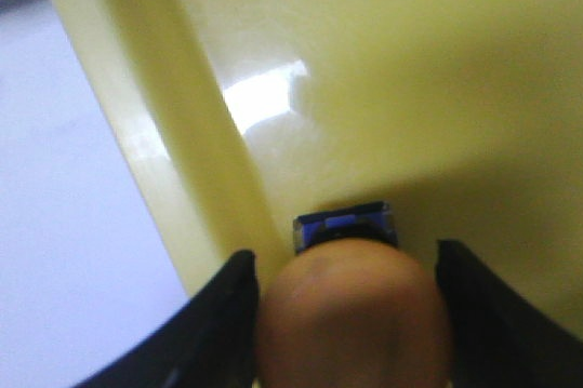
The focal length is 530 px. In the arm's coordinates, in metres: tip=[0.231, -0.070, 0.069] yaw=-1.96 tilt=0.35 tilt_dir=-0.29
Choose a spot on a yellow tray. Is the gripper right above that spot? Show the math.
Yellow tray: at (469, 62)
Going straight down, the gripper lands at: (356, 288)
Error right in the picture ≈ 0.036 m
Error up in the picture ≈ 0.056 m
Picture right, in the arm's axes = (cos(yaw), sin(yaw)) = (cos(-1.96), sin(-1.96)) = (-0.379, -0.925)
Picture up, in the arm's axes = (-sin(yaw), cos(yaw)) = (0.925, -0.379)
Move = error right × picture right + error up × picture up = 0.036 × (-0.379, -0.925) + 0.056 × (0.925, -0.379) = (0.038, -0.055) m
Goal = tip + move = (0.231, -0.070) + (0.038, -0.055) = (0.269, -0.125) m
Length of the move = √(0.038² + (-0.055)²) = 0.067 m
Lined up (within 0.02 m)? 0.067 ≥ 0.02, so no
